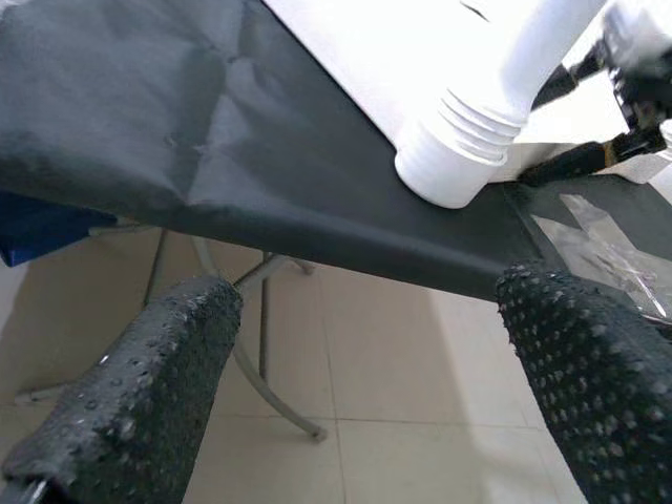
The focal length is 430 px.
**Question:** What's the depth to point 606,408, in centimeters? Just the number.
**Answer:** 6.5

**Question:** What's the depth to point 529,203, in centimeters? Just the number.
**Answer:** 36.2

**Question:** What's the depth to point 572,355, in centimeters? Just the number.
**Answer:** 7.4

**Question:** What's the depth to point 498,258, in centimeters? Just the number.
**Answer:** 28.8

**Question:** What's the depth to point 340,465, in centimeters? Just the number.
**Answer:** 81.8

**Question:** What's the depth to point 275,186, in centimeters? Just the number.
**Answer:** 25.6

